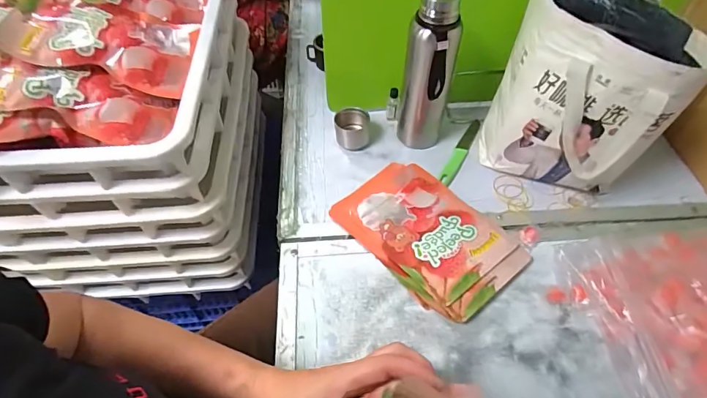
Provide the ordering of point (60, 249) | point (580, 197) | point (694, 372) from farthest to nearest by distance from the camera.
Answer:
point (580, 197)
point (60, 249)
point (694, 372)

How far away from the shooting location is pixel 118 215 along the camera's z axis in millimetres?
565

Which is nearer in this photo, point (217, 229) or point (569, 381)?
point (569, 381)

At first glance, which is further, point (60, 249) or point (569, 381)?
point (60, 249)

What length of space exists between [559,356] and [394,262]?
0.776 feet

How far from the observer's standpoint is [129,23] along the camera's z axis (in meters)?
0.578

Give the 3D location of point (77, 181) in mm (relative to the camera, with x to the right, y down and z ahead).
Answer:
(-347, -22, 520)

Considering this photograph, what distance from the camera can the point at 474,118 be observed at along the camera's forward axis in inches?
30.81

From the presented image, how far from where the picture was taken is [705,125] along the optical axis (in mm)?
663

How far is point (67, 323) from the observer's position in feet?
1.223

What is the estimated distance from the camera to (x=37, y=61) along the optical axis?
1.638ft

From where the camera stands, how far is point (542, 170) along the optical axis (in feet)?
2.121

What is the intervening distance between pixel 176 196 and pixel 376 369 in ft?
1.228

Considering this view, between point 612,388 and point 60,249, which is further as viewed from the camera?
point 60,249

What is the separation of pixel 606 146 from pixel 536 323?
25.3cm

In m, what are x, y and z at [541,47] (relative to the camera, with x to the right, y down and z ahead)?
(0.246, -0.198, 0.541)

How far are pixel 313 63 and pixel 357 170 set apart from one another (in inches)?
11.98

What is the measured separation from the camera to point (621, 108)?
1.666 feet

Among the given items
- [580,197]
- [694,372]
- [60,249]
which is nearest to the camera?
[694,372]

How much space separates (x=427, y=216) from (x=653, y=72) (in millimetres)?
327

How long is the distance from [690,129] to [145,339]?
84.4cm

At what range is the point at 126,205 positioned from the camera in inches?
22.45

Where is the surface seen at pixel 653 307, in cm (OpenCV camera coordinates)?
(37.5, 13.6, 51.7)
